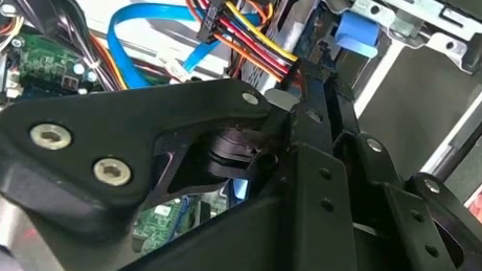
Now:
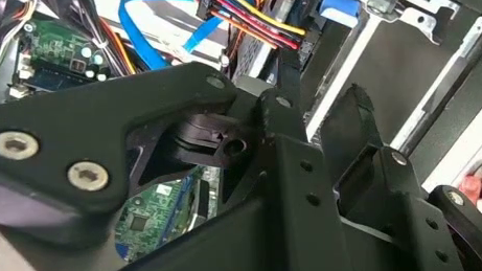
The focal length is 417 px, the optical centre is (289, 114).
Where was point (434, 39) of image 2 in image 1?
[464, 67]
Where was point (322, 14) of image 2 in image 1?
[338, 42]
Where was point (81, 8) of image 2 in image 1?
[69, 26]
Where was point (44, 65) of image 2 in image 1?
[34, 82]
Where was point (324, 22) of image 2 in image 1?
[338, 50]
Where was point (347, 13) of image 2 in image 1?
[366, 42]
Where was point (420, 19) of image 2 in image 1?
[449, 45]
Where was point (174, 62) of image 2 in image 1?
[172, 81]
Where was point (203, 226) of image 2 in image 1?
on the gripper
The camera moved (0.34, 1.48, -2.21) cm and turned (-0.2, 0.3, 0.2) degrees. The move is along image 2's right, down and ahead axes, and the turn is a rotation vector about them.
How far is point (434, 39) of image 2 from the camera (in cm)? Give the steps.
Match in image 1: (464, 67)
Lens distortion: small
Without the rotation = (464, 67) rotated by (0.2, -0.3, -0.2) degrees = (461, 65)
Disparity in x = 461 − 434 = 27 px
Pixels from centre = 461 − 289 = 172 px
Depth = (focal length × move right − pixels from centre × move ahead) / disparity = (417 × 0.34 − 172 × (-2.21)) / 27 = (141.78 − (-380.12)) / 27 = 521.9 / 27 = 19.3 cm
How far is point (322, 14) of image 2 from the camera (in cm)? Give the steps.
Match in image 1: (338, 42)
Lens distortion: small
Without the rotation = (338, 42) rotated by (0.2, -0.3, -0.2) degrees = (336, 40)
Disparity in y = 40 − 14 = 26 px
Pixels from centre = 40 − 114 = -74 px
Depth = (focal length × move down − pixels from centre × move ahead) / disparity = (417 × 1.48 − (-74) × (-2.21)) / 26 = (617.16 − 163.54) / 26 = 453.62 / 26 = 17.4 cm
